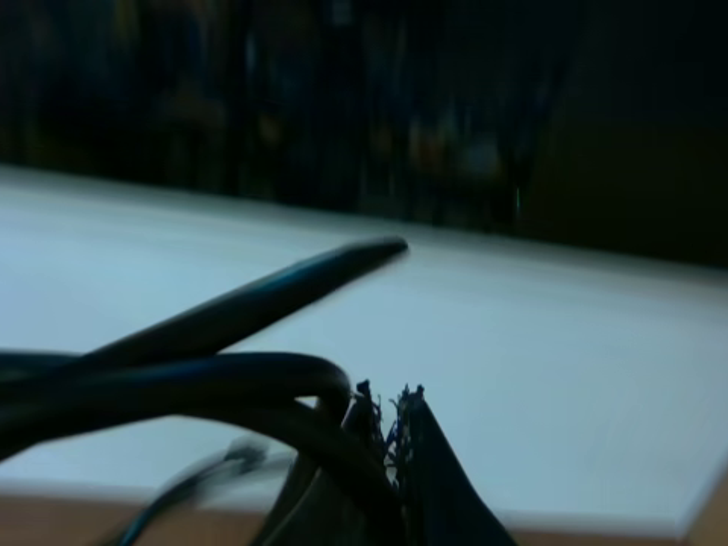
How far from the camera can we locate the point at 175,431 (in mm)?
566

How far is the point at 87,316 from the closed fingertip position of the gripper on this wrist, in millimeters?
499

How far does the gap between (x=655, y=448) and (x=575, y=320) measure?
24.9 centimetres

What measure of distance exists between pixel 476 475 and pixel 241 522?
30.4 cm

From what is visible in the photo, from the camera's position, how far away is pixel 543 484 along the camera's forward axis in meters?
0.650

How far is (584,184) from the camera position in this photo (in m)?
0.565

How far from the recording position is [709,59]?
1.687ft

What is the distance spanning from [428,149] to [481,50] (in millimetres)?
116

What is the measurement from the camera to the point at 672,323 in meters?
0.555

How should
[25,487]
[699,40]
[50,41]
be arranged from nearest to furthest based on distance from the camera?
[699,40], [50,41], [25,487]

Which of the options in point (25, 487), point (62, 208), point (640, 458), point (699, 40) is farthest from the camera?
point (640, 458)

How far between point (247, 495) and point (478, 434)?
0.297 metres

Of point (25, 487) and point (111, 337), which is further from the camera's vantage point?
point (25, 487)

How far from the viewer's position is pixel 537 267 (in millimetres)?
517

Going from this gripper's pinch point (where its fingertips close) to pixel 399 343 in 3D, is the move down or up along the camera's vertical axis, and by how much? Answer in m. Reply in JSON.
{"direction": "down", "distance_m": 0.043}

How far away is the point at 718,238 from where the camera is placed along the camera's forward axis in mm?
583

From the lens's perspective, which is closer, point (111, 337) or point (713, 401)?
point (111, 337)

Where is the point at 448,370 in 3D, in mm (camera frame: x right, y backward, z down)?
(96, -561, 112)

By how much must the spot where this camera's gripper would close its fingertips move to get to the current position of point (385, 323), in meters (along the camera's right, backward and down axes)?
(0.021, -0.436, 0.020)

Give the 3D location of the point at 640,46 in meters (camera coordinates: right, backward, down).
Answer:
(0.296, -0.511, -0.242)

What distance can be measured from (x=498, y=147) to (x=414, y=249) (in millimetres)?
165

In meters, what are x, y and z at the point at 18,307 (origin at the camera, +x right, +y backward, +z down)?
(-0.343, -0.497, 0.034)

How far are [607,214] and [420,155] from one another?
235 mm

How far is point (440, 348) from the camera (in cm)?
54.7

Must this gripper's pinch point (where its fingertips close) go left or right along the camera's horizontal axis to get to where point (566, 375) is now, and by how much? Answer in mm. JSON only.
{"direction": "right", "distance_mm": 238}

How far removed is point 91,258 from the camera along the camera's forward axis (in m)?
0.489

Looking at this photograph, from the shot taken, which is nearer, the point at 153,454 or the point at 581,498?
the point at 153,454
